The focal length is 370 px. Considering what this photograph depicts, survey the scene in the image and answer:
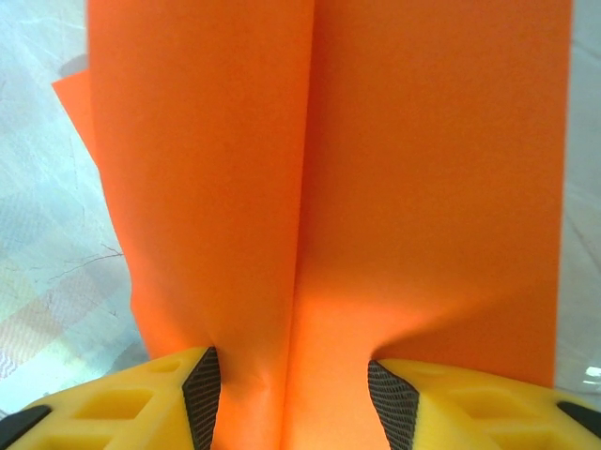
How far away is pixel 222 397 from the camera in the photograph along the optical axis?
3.82 inches

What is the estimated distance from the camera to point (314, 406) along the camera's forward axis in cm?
8.9

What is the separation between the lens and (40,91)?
2.99 inches

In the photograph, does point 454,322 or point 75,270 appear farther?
point 75,270

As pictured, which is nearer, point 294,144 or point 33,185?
point 294,144

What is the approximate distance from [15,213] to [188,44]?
0.310ft

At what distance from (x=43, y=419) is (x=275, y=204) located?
5.3 centimetres

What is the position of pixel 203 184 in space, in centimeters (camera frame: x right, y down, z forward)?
(-1.7, -0.8, 6.7)

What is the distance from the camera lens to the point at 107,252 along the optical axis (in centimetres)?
10.1

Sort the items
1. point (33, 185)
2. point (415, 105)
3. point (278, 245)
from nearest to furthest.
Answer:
point (415, 105) → point (278, 245) → point (33, 185)

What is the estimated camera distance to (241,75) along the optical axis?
0.055 m

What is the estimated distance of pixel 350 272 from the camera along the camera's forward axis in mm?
66

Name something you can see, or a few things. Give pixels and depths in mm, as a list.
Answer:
- creased paper (329, 169): 58 mm

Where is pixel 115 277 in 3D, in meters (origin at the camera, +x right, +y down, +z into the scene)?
(-0.053, 0.015, 0.107)

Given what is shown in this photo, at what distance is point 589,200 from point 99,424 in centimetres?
7.8

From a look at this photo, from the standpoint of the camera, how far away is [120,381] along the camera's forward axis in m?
0.072

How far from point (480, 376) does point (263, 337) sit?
0.044 m

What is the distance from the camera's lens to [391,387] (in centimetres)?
7.4
